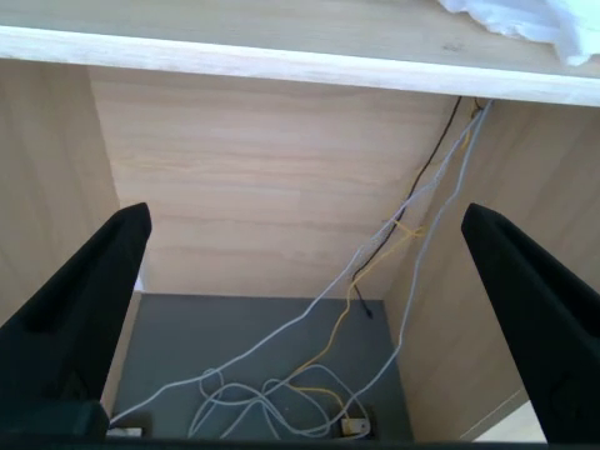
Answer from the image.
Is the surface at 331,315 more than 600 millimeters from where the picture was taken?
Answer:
Yes
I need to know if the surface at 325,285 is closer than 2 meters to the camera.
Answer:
Yes
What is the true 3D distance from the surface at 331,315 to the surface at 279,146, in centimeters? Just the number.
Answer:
56.5
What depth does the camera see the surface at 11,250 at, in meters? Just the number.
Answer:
0.540
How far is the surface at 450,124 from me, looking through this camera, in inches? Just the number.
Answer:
33.2
